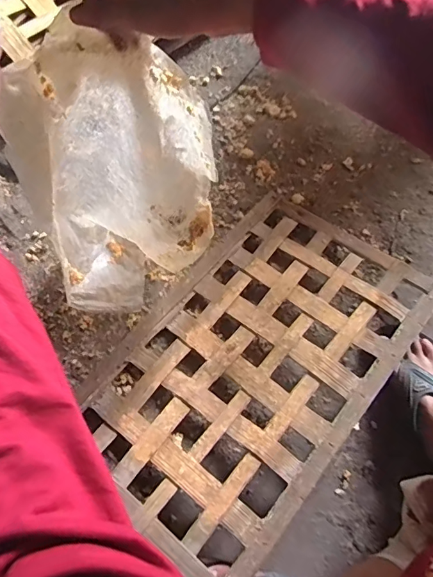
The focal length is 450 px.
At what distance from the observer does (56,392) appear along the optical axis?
287 millimetres

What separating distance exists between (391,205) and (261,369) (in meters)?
0.370

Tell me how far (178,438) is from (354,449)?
24.8 centimetres

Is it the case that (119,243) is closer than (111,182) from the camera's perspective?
No

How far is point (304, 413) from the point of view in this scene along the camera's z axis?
2.017 ft

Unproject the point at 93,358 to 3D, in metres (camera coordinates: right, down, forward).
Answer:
(-0.185, 0.106, 0.676)

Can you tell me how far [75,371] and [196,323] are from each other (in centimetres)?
19.1

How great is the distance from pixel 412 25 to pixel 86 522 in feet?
1.211

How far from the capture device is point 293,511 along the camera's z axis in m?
0.557

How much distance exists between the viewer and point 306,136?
0.848m

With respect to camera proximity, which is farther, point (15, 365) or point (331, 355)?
point (331, 355)

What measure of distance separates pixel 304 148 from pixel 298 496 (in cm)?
59.3

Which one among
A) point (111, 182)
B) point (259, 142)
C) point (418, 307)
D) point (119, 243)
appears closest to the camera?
point (111, 182)

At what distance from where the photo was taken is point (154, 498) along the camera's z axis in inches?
22.89

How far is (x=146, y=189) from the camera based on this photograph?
528 millimetres

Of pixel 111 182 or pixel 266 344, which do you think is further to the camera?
pixel 266 344

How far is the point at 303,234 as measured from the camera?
2.483 feet

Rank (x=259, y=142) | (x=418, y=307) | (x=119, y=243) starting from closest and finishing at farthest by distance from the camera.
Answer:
1. (x=418, y=307)
2. (x=119, y=243)
3. (x=259, y=142)

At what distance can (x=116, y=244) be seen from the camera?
743 mm

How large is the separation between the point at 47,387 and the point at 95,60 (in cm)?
27.6

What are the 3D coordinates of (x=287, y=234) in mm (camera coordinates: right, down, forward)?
(117, -89, 742)

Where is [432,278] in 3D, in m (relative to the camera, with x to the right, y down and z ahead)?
(0.342, -0.016, 0.717)

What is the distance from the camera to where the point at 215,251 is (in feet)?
2.420
